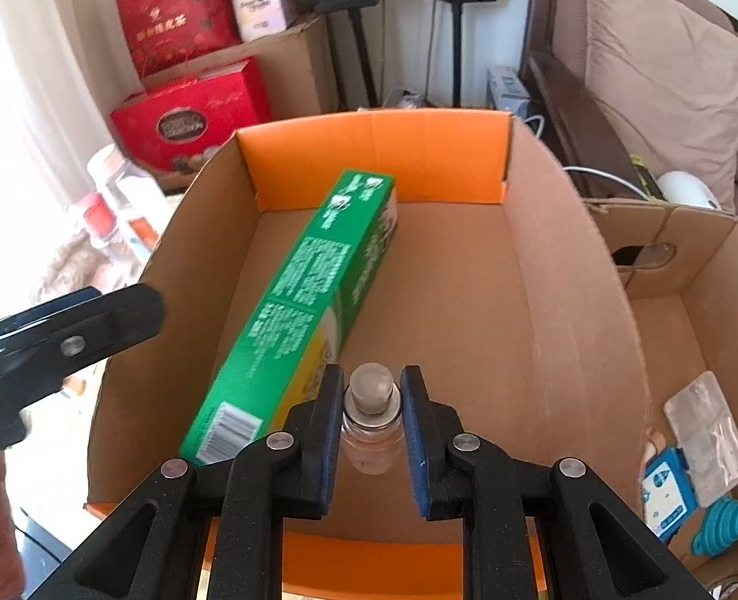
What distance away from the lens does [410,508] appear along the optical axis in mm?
182

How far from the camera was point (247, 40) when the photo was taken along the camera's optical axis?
535 millimetres

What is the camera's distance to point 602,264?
0.158m

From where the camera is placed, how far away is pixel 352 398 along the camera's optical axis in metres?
0.110

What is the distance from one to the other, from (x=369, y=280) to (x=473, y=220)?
0.114 metres

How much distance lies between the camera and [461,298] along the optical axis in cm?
25.6

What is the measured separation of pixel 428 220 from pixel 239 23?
1.976 ft

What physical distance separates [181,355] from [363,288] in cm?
13.6

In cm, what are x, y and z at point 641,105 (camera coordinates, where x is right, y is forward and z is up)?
(56.6, 47.6, 39.3)

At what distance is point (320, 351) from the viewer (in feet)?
0.658

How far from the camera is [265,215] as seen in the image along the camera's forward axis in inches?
13.01

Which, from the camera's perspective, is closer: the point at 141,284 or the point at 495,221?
the point at 141,284

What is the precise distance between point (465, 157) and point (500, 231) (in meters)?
0.071

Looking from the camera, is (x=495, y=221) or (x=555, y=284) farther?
(x=495, y=221)

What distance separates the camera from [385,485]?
0.191 m

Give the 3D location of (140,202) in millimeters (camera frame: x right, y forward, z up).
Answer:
(-187, 235, 78)

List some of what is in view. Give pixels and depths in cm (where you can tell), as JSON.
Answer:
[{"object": "blue funnel", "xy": [728, 530]}, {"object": "small clear bottle", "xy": [374, 418]}, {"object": "green carton", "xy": [300, 304], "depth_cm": 20.0}, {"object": "cardboard box", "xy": [380, 162], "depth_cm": 28.3}]
